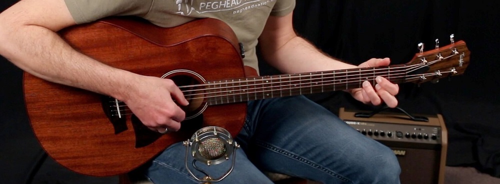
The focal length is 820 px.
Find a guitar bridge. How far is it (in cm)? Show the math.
Position in the image: (114, 113)
Opposite edges: (106, 95), (123, 131)
Span in pixels = √((123 − 106)² + (131 − 95)²) = 40 px
Physical span ≈ 8.7 cm
Distance from the camera = focal length × physical span ÷ span in pixels = 820 × 8.7 ÷ 40 = 178.3 cm
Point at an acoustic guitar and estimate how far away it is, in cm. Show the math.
Position in the image: (197, 78)
Opposite edges: (26, 107), (467, 51)
Span in pixels = √((467 − 26)² + (107 − 51)²) = 445 px
Physical span ≈ 98.9 cm
Distance from the camera = focal length × physical span ÷ span in pixels = 820 × 98.9 ÷ 445 = 182.2 cm
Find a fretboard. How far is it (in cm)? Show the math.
Position in the image: (296, 84)
Opposite edges: (205, 93), (404, 72)
Span in pixels = √((404 − 205)² + (93 − 72)²) = 200 px
Physical span ≈ 46.8 cm
Distance from the camera = focal length × physical span ÷ span in pixels = 820 × 46.8 ÷ 200 = 191.9 cm
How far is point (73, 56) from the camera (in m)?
1.72
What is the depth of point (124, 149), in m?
1.82
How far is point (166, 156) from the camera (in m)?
1.82
